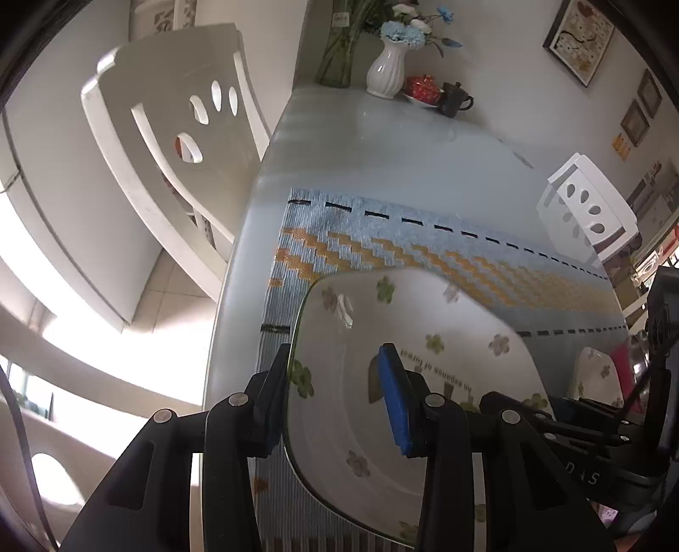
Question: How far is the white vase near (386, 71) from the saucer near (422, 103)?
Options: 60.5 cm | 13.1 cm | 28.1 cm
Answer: 13.1 cm

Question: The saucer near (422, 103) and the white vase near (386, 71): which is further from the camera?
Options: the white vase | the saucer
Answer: the saucer

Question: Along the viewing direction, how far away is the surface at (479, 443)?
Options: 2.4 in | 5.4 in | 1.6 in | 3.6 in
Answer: 2.4 in

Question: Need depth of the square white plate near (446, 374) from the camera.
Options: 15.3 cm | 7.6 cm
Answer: 15.3 cm

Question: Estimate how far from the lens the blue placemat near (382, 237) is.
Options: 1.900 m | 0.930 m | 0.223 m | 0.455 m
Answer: 0.223 m

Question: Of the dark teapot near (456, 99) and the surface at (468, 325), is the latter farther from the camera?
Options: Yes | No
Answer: No

